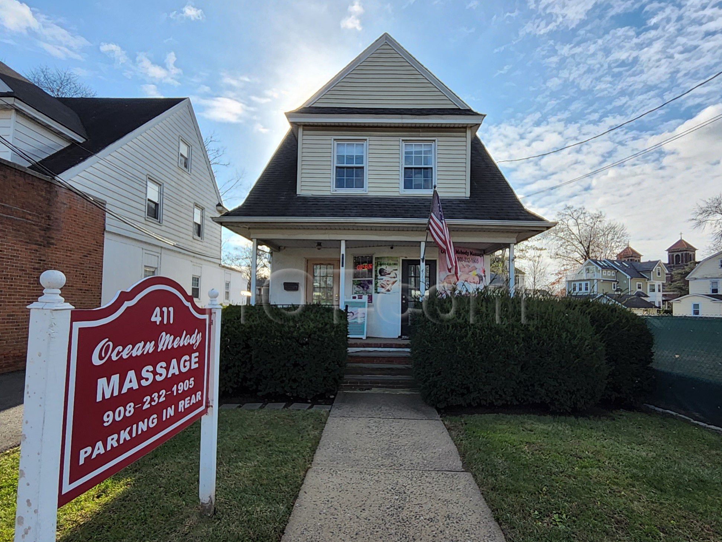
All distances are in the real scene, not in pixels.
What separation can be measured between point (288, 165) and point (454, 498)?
8990mm

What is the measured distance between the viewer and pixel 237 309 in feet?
20.0

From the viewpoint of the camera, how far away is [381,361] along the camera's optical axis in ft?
22.2

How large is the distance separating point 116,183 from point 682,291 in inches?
2174

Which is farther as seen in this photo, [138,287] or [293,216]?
[293,216]

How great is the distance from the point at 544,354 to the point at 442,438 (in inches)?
79.9

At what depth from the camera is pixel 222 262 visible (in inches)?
691

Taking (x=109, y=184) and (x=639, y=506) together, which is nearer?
(x=639, y=506)

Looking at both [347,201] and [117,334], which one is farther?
[347,201]

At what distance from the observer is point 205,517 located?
245 centimetres

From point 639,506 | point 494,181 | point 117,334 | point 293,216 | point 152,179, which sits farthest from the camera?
point 152,179

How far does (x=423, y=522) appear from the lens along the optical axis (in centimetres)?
243

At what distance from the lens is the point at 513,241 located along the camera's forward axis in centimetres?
823

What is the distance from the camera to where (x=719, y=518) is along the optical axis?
8.04 ft

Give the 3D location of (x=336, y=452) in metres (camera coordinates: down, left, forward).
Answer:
(1.87, 0.25, 3.65)

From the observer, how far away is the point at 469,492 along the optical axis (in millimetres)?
2840

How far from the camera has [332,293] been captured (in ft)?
31.3

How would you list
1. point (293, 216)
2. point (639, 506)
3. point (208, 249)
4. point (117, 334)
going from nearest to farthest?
point (117, 334), point (639, 506), point (293, 216), point (208, 249)

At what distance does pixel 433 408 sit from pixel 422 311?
146cm

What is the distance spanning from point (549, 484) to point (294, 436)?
8.38ft

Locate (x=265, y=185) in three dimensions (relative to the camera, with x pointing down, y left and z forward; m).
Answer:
(-2.07, 2.35, 9.39)

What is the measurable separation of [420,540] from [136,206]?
1243 cm

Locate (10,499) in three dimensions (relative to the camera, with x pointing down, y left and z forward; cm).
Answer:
(170, 259, 266)
